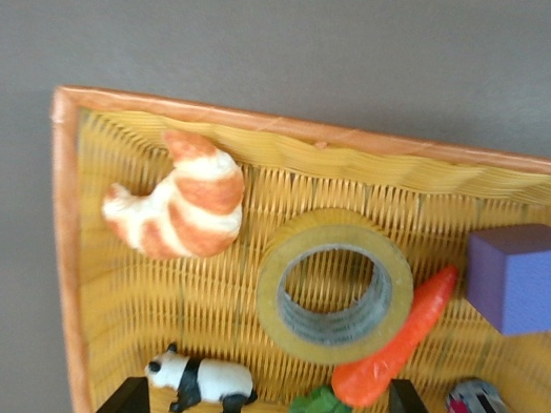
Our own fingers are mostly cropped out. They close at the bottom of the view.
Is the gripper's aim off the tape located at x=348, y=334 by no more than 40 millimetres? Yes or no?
No.
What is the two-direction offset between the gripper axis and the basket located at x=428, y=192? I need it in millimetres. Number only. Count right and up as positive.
[113, 92]
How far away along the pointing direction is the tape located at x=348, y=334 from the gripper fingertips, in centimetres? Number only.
14.8
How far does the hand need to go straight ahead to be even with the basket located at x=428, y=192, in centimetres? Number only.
15.9
